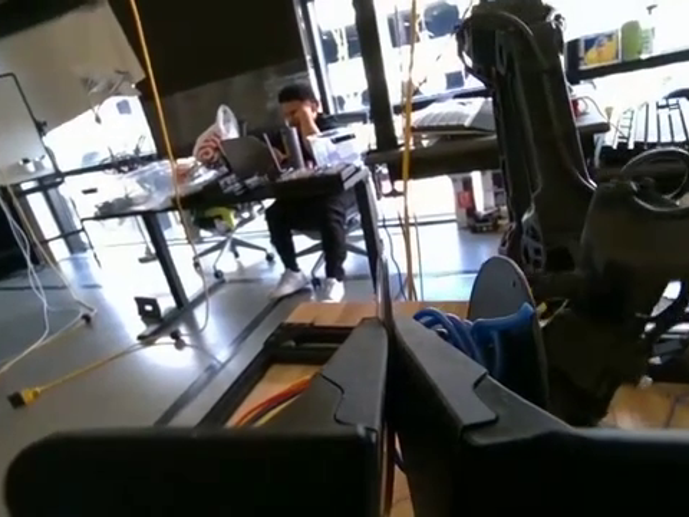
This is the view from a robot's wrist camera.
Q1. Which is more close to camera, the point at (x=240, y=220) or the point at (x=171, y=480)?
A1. The nearer one is the point at (x=171, y=480).

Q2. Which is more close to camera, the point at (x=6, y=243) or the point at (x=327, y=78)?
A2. The nearer one is the point at (x=327, y=78).

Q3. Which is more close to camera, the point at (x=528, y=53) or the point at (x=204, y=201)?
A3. The nearer one is the point at (x=528, y=53).

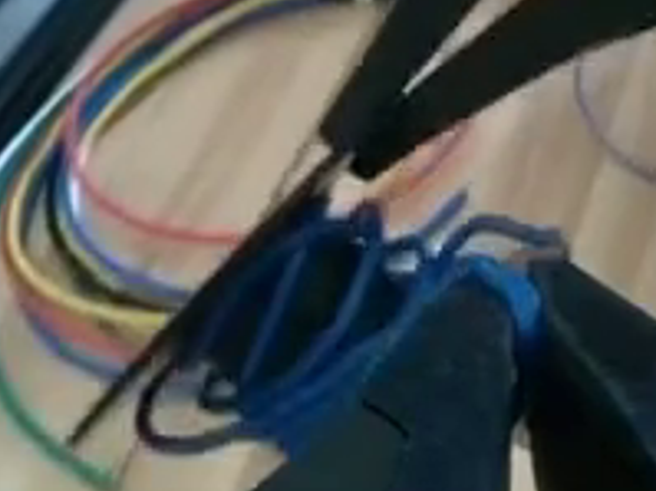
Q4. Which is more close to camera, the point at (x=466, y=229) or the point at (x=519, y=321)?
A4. The nearer one is the point at (x=519, y=321).

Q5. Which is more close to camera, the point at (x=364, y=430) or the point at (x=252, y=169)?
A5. The nearer one is the point at (x=364, y=430).

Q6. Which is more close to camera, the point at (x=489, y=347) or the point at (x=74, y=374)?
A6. The nearer one is the point at (x=489, y=347).

